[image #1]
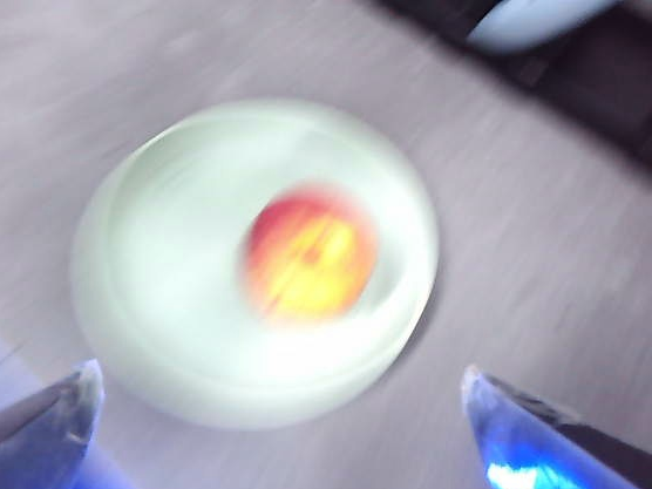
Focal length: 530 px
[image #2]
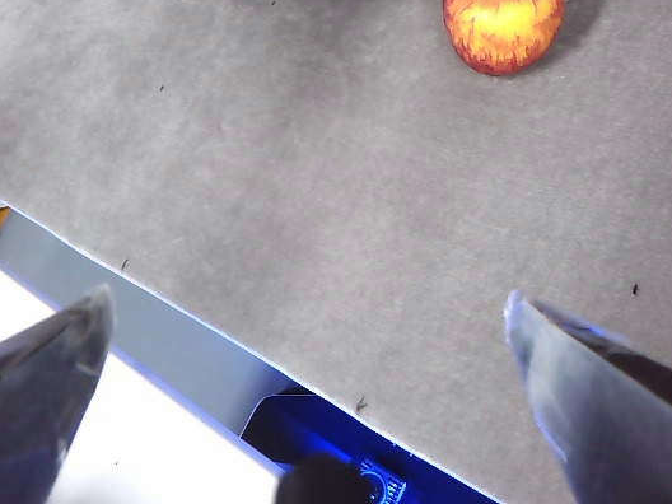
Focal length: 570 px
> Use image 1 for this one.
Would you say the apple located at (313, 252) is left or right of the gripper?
right
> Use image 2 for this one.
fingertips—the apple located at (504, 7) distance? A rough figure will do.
25 centimetres
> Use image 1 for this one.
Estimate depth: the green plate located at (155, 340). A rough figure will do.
31 centimetres
